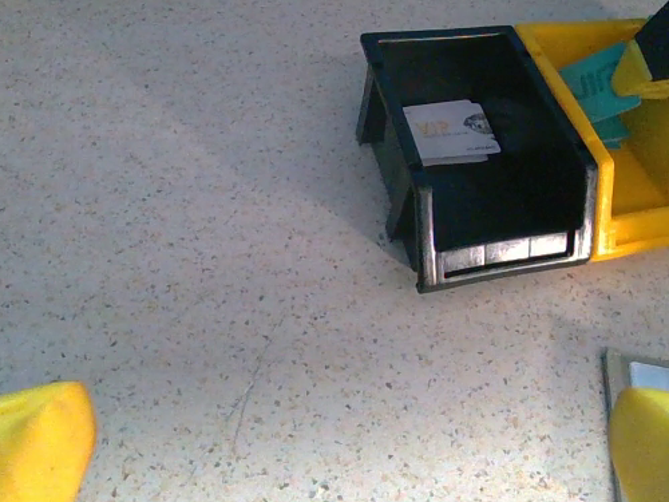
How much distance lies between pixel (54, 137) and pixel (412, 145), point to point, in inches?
10.8 in
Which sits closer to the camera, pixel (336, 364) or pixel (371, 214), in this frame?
pixel (336, 364)
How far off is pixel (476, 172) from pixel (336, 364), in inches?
7.4 in
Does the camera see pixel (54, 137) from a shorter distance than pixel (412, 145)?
no
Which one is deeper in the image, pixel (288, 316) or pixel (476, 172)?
pixel (476, 172)
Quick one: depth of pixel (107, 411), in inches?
11.7 in
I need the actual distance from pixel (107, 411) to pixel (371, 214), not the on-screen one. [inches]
8.3 in
